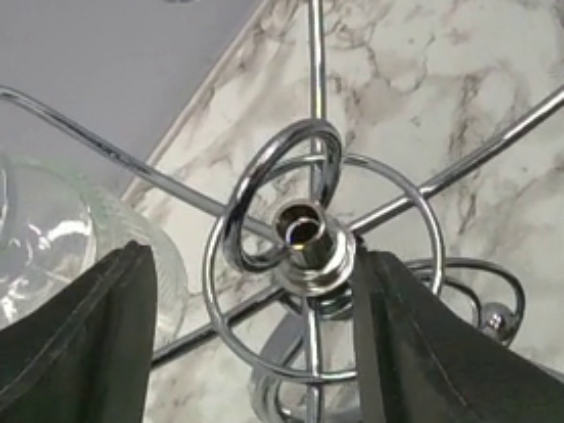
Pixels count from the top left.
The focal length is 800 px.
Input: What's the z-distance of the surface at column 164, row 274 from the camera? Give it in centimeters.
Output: It's 55.5 cm away.
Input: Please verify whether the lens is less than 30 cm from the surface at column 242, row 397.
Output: No.
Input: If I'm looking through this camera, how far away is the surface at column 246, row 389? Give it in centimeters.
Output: About 52.1 cm from the camera.
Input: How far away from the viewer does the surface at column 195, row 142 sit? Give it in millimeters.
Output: 620 mm.
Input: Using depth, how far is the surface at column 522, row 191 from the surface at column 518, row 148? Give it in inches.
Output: Straight line: 1.3 in.
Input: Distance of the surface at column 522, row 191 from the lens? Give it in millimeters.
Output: It's 528 mm away.
